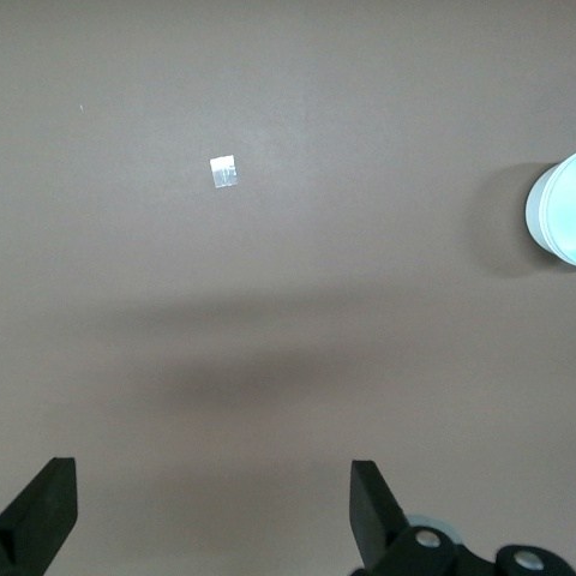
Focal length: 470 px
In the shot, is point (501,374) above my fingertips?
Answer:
yes
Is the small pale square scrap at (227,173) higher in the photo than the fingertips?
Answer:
yes
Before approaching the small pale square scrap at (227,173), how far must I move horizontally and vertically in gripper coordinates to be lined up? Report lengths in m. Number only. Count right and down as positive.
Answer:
(-0.009, -0.158)
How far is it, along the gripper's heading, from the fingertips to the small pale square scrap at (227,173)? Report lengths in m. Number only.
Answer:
0.334
